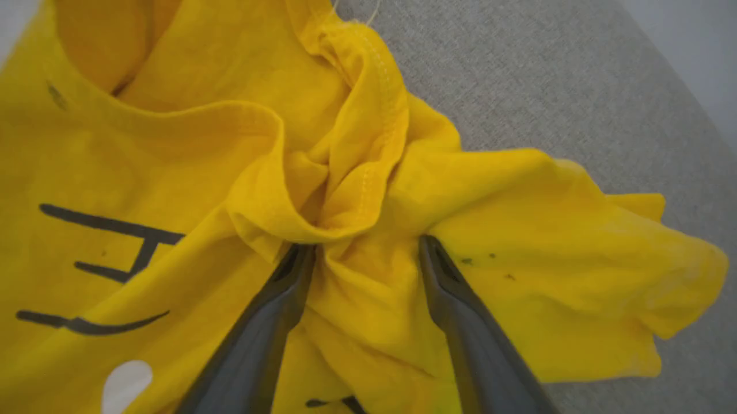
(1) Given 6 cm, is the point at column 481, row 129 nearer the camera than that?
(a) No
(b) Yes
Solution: a
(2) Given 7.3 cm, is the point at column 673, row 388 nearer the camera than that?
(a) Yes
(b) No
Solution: b
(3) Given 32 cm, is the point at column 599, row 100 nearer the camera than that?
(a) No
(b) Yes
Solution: b
